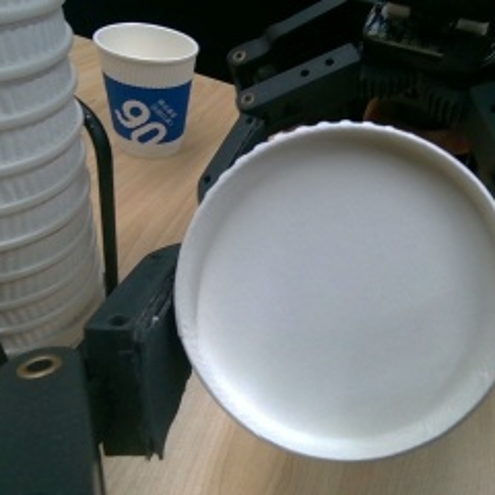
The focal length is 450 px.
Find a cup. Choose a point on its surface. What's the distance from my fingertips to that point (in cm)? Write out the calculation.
Where the fingertips would meet: pixel (329, 277), depth ~ 11.4 cm
Cup: pixel (157, 44), depth ~ 39.2 cm
Forward = object depth - fingertip depth = 39.2 - 11.4 = 27.8 cm
Right of the fingertips ~ -12.8 cm
Down from the fingertips ~ -18.7 cm
Distance = sqrt(forward**2 + right**2 + down**2) = sqrt(27.8**2 + (-12.8)**2 + (-18.7)**2) = 35.9 cm
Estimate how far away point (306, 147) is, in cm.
7.6
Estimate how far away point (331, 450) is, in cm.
7.6
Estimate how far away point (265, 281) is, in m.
0.08
